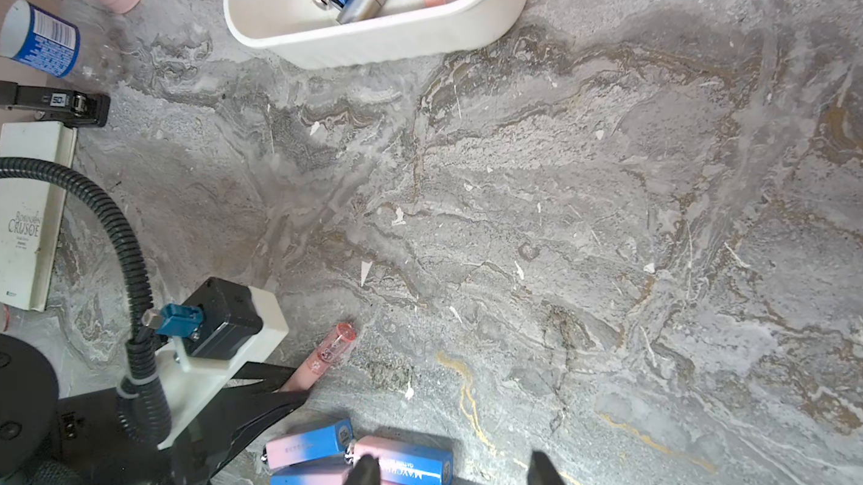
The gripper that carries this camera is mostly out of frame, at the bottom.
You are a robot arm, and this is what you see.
EE-frame delta to the storage box at (377, 46) ... 6.1 centimetres left; 7.5 centimetres up; 26.5 centimetres forward
